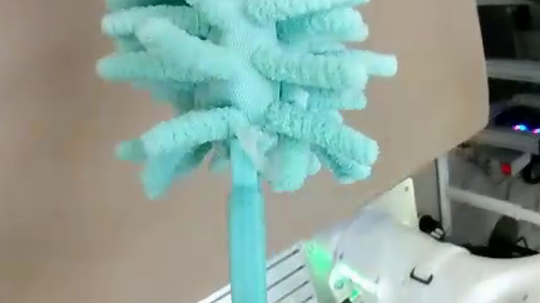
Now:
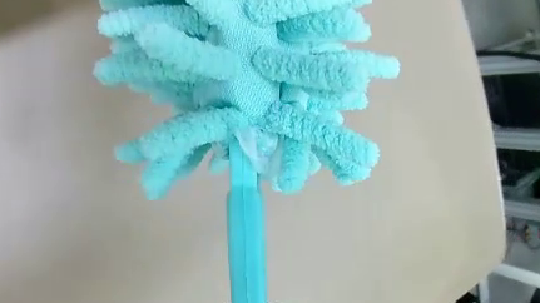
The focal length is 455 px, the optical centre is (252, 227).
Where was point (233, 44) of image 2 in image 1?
moved
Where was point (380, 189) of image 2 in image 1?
[387, 31]
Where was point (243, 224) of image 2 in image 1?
moved
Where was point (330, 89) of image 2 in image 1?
moved
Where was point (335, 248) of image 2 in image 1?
hidden
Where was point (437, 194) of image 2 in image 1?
[432, 49]
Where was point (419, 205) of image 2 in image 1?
[418, 54]
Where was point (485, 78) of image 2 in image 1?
hidden
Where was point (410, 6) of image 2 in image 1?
out of view
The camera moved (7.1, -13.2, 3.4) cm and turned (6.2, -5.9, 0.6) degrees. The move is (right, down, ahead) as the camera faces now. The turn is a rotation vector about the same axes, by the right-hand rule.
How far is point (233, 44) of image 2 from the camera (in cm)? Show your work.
In image 1: it moved, so can't triangulate
Depth: about 11.6 cm
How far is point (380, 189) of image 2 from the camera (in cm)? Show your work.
In image 1: (387, 31)
Lens distortion: too large to triangulate
Depth: about 42.5 cm
